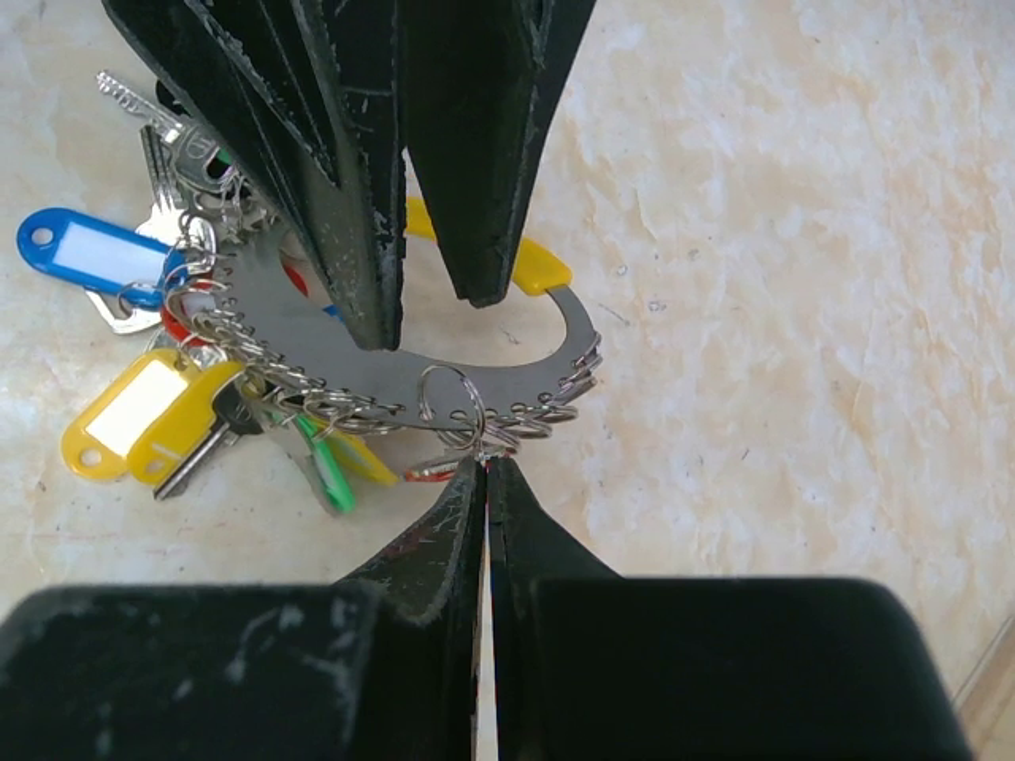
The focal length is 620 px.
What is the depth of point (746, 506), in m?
0.317
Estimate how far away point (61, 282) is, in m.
0.196
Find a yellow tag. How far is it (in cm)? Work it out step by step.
Position in the image: (97, 443)
Endpoints: (74, 472), (182, 363)
Size in the image = √((182 − 74)² + (472 − 363)²) = 153 px
True size ≈ 4.6 cm
Distance from the camera = focal length × true size / size in the image = 620 × 4.6 / 153 = 18.6 cm
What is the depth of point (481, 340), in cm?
25.9
